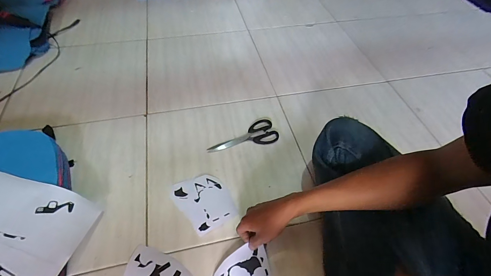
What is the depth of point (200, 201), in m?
0.583
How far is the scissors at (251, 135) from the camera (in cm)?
69.7
